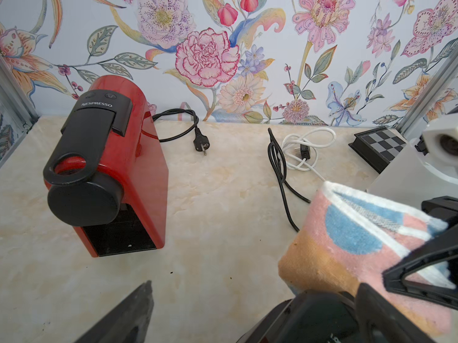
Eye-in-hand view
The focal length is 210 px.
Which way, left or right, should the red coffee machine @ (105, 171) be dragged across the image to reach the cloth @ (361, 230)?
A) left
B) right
B
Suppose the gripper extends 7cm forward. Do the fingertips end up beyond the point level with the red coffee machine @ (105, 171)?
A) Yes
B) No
B
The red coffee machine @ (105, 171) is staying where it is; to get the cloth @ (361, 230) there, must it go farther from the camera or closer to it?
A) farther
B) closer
A
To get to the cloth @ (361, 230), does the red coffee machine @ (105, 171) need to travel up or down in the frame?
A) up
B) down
B
